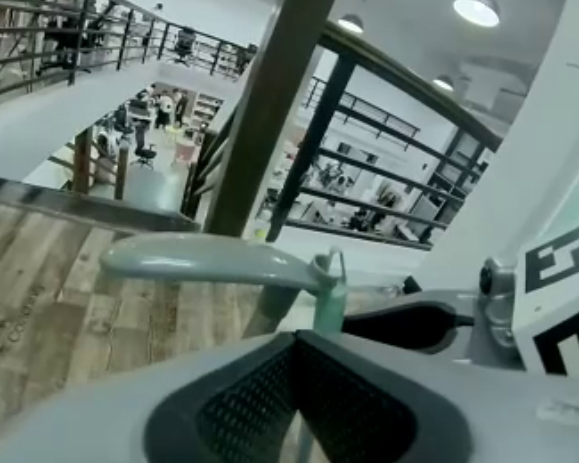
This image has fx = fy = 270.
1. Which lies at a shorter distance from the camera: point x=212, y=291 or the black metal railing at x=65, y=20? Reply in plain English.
Of point x=212, y=291 and the black metal railing at x=65, y=20, the lower depth value goes to point x=212, y=291.
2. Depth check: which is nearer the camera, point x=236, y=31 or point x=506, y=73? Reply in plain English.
Between point x=236, y=31 and point x=506, y=73, the one closer to the camera is point x=506, y=73.
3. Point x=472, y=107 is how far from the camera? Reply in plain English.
Point x=472, y=107 lies at roughly 495 centimetres from the camera.
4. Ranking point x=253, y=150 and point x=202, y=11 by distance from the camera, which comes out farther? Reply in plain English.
Out of point x=253, y=150 and point x=202, y=11, the one further from the camera is point x=202, y=11.
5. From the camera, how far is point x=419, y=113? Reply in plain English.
The depth of point x=419, y=113 is 588 centimetres.
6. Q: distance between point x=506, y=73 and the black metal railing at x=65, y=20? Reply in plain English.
A string stretched from point x=506, y=73 to the black metal railing at x=65, y=20 would measure 714 centimetres.
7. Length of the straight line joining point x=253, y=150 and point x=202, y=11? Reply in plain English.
As the crow flies, point x=253, y=150 to point x=202, y=11 is 632 centimetres.
